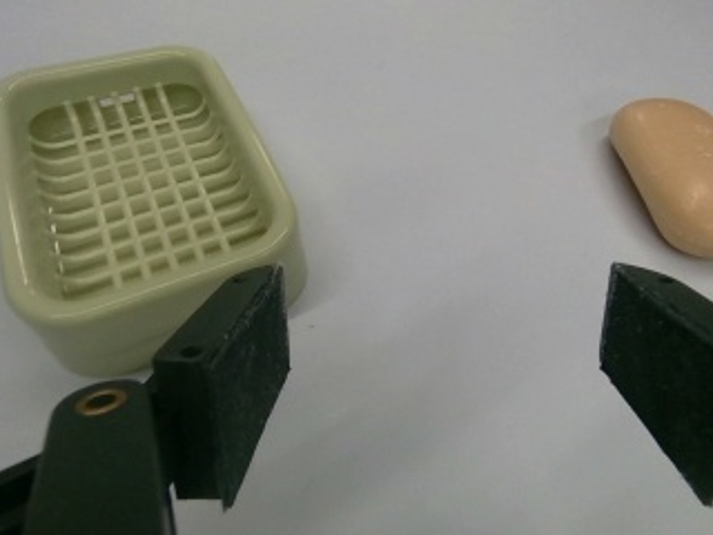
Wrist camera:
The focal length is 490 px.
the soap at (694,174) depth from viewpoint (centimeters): 19.0
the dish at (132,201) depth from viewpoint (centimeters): 17.9
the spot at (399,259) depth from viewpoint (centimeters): 18.9
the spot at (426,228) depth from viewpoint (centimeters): 19.9
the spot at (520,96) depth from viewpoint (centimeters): 25.4
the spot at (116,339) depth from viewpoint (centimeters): 14.6
